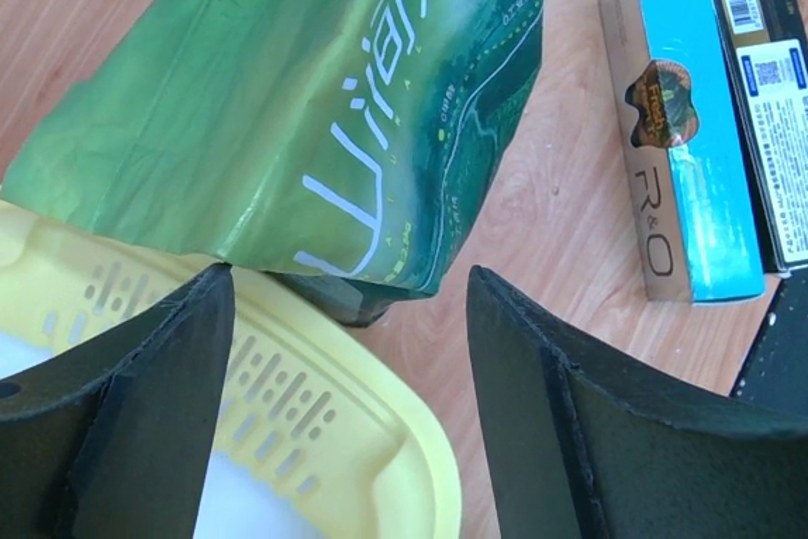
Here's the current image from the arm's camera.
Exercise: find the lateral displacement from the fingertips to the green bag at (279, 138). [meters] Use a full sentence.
In the left-right direction, the green bag at (279, 138) is displaced from the claw by 0.017 m to the left.
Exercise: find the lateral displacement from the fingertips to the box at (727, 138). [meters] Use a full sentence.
In the left-right direction, the box at (727, 138) is displaced from the claw by 0.199 m to the right.
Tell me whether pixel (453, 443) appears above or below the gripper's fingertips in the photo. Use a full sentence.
In the photo, pixel (453, 443) is below the gripper's fingertips.
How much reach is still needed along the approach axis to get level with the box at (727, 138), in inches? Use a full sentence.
In the gripper's forward direction, the gap from the tips to the box at (727, 138) measures 5.9 in.
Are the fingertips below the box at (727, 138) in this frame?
Yes.
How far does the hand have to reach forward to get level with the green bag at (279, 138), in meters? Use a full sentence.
Along the tool axis, the green bag at (279, 138) sits beyond the tool tip by 0.026 m.
